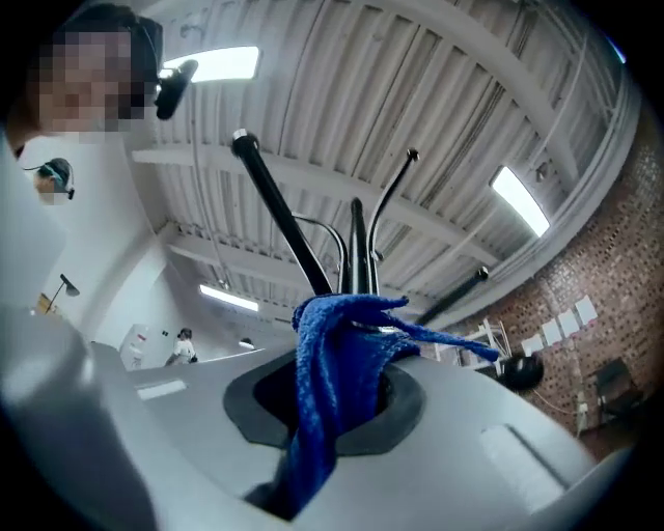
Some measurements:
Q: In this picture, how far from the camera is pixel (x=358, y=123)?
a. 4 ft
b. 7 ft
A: a.
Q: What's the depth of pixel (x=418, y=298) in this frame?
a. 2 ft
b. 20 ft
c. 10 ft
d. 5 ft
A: c.
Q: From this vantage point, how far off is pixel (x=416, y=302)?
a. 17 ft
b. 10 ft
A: b.
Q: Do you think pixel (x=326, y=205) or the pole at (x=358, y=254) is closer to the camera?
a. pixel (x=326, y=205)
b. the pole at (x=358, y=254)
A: b.
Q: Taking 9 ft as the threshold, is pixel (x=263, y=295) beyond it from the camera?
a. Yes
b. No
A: a.
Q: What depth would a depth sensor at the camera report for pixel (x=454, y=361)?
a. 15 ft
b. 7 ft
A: b.
